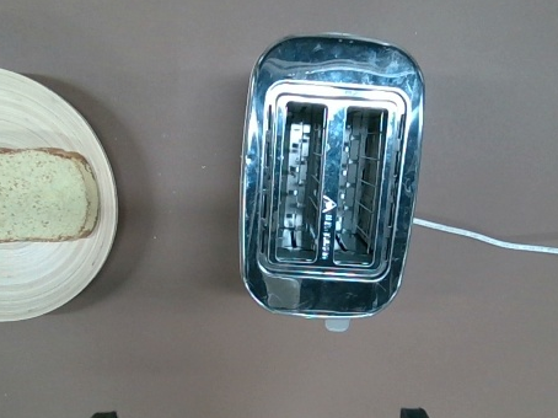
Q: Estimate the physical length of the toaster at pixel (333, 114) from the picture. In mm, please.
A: 246
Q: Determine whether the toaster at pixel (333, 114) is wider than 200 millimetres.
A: No
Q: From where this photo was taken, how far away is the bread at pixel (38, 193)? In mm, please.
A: 557
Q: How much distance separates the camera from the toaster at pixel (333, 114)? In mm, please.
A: 406
